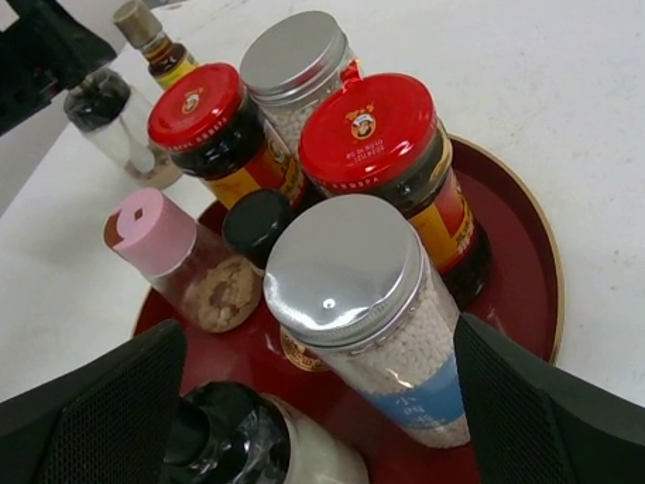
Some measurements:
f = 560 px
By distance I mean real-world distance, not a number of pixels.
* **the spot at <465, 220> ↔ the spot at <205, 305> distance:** 0.187 m
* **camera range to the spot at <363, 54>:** 0.522 m
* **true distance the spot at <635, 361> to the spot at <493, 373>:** 0.207 m
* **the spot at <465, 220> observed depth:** 0.291 m
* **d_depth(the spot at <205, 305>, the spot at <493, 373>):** 0.269 m
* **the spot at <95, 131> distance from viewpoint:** 0.490 m
